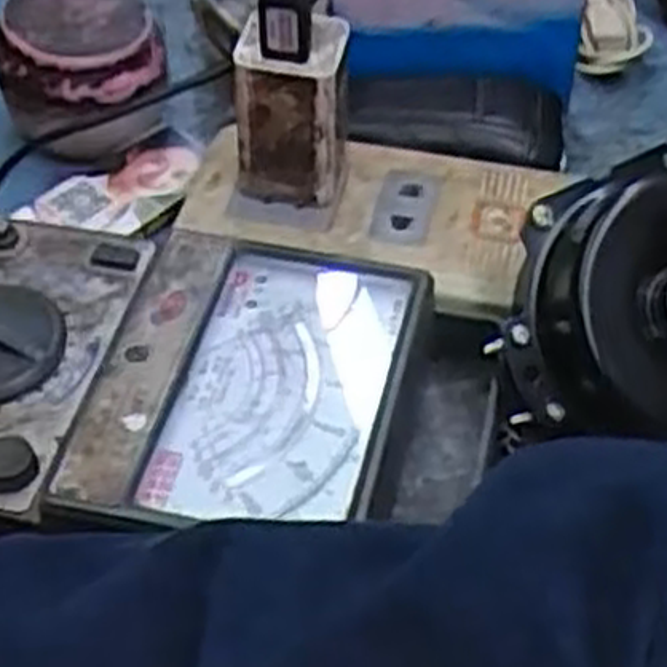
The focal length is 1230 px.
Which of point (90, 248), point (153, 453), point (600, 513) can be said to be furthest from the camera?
point (90, 248)

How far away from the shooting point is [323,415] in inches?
14.36

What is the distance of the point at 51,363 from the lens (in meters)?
0.376

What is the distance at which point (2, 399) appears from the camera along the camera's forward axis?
367 mm

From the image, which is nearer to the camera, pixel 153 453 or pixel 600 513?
pixel 600 513

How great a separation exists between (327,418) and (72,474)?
74 mm

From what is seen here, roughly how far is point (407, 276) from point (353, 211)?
0.174 feet

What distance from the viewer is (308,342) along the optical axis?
38.2 centimetres

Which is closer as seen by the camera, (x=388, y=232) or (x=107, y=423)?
(x=107, y=423)

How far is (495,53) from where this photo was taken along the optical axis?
487 millimetres

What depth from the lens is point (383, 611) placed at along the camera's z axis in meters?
0.206

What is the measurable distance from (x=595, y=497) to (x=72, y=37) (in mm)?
332

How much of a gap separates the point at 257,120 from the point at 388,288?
7.2 centimetres

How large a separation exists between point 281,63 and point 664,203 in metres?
0.130

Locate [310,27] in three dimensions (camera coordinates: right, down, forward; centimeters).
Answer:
(-0.7, -9.7, 39.1)

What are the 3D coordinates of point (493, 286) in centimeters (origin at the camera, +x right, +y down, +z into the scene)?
(5.4, -1.6, 41.3)

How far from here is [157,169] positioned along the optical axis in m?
0.484

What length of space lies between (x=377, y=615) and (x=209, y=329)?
0.190 metres

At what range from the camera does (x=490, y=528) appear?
211mm

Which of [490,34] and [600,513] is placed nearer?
[600,513]

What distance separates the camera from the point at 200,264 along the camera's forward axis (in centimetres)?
39.7

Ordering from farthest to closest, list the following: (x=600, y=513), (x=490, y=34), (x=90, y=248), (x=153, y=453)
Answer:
(x=490, y=34) > (x=90, y=248) > (x=153, y=453) > (x=600, y=513)

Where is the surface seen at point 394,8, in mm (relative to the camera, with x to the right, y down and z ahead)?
(24, -125, 473)
